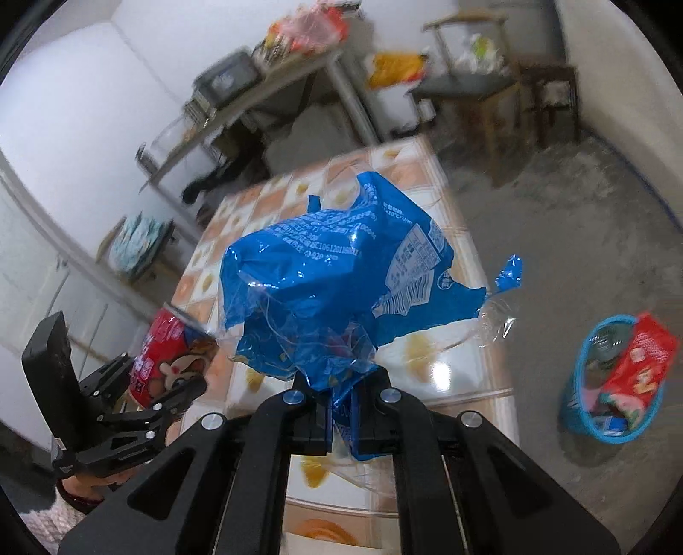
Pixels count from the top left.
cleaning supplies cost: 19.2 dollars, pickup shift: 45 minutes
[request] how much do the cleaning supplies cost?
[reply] the cleaning supplies cost 19.2 dollars.
[request] Depth reading at the can at (171, 354)?
[reply] 0.168 metres, roughly.
[request] If you measured from the camera, would the crumpled blue plastic wrapper at (337, 295) or the point at (385, 365) be closer?
[reply] The nearer one is the crumpled blue plastic wrapper at (337, 295).
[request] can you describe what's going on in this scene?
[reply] a black gripper is holding a crumpled piece of packaging over a long tiled surface, and a second black gripper on the left has a red package. the room has a grey floor and pale walls, with some seats and a cluttered table towards the back.
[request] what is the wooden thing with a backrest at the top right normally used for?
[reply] it's used for sitting on.
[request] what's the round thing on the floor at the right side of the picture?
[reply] a blue bin with trash in it
